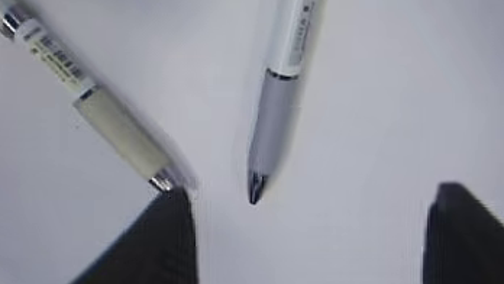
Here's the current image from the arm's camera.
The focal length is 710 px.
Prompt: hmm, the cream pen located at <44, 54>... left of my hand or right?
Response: I'm going with left.

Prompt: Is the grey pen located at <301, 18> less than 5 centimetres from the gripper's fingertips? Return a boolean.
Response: False

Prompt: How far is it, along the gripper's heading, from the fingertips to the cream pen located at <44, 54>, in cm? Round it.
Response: The cream pen located at <44, 54>: 14 centimetres.

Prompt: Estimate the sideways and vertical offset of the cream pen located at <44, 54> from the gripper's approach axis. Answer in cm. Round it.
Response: Shift 9 centimetres left and 3 centimetres down.

